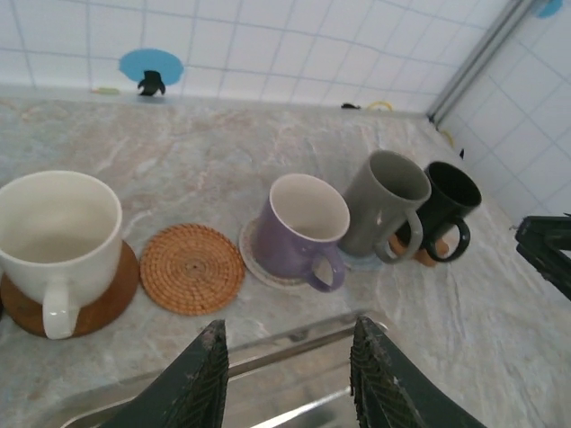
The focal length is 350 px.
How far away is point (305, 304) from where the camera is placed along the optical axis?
0.391 m

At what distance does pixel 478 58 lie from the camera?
0.723 m

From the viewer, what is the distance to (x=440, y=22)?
2.104 ft

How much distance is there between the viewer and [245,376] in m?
0.322

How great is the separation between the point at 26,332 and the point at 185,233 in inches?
6.47

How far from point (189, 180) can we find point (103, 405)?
0.857 ft

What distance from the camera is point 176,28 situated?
1.608ft

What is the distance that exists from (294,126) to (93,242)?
1.264 feet

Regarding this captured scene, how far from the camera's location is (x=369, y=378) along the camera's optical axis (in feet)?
0.255

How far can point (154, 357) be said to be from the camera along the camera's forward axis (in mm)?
308

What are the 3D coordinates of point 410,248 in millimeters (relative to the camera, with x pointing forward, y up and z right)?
(376, -37, 133)

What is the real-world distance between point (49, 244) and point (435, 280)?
0.449 metres

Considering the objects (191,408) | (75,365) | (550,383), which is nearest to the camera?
(191,408)

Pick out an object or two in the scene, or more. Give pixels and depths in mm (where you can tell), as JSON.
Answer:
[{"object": "grey cup", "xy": [385, 200], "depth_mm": 373}, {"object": "purple cup", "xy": [304, 227]}, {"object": "bare woven coaster", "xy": [191, 269], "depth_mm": 367}, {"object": "brown coaster", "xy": [99, 309], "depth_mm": 307}]

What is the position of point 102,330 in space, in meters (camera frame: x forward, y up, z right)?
(0.308, -0.103, -0.161)

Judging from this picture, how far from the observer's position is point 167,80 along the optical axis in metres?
0.547

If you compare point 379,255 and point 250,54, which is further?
point 250,54

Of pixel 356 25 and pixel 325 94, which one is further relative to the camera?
pixel 325 94
